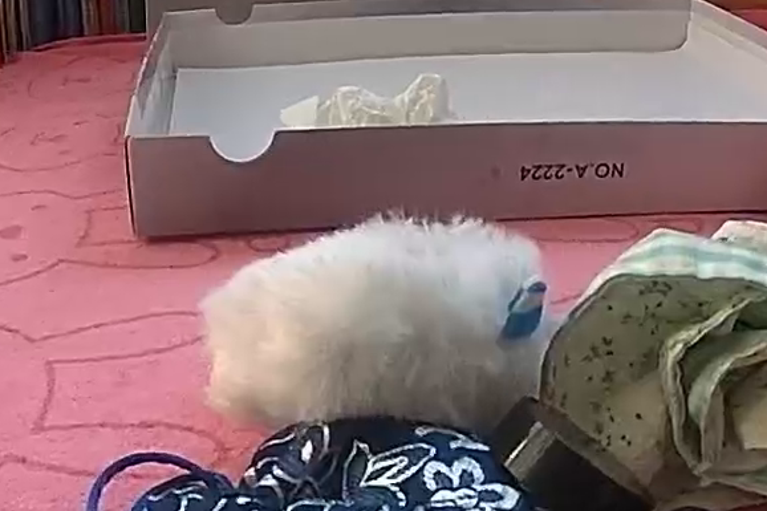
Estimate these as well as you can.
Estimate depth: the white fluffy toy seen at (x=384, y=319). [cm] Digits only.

17.7

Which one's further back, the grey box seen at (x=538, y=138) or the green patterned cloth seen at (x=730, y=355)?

grey box

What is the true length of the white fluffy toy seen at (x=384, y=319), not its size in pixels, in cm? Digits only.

6.7

